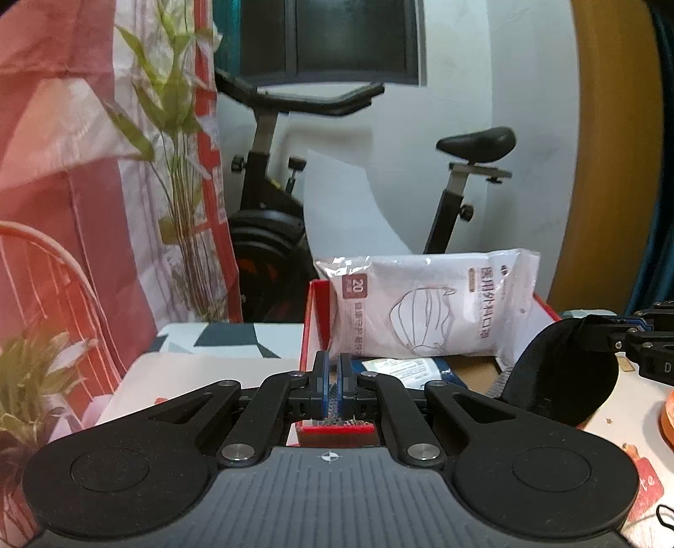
will need to grip the white face-mask pack, how wide is it
about 12.8 cm

